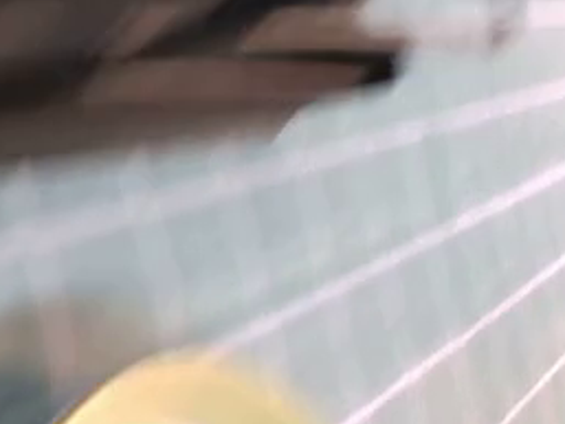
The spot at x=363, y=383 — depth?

roughly 42.6cm

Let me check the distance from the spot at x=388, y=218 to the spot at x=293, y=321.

roughly 10.3cm

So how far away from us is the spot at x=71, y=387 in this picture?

roughly 28.5cm

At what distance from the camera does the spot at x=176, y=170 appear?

roughly 35.3cm

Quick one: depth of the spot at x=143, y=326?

roughly 31.8cm

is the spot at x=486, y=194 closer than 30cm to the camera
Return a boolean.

false

